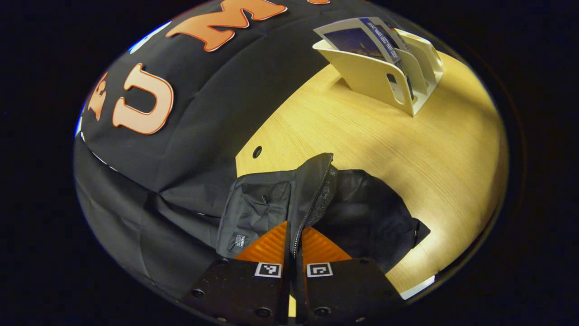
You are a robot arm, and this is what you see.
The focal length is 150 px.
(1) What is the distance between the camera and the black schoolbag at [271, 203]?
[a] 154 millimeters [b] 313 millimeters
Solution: [b]
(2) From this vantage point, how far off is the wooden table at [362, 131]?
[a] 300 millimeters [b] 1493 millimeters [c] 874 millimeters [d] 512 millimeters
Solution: [a]
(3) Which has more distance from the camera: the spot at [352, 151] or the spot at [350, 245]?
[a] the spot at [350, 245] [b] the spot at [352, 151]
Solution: [b]
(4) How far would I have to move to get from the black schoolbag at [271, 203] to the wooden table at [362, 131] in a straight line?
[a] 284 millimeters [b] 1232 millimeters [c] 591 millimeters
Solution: [a]
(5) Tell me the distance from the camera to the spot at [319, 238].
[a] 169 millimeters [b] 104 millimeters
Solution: [b]
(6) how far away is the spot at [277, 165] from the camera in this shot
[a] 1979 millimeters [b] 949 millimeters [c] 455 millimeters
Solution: [c]
